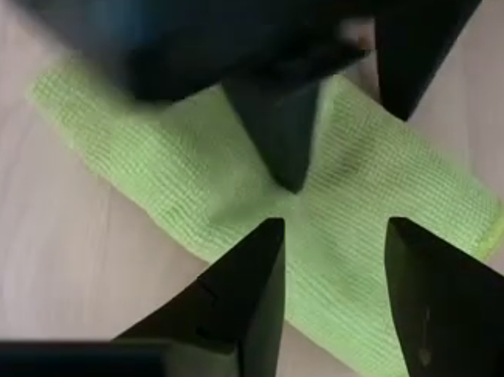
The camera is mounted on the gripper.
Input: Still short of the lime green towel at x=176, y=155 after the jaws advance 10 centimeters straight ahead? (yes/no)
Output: No.
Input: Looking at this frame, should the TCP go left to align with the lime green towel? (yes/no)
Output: Yes.
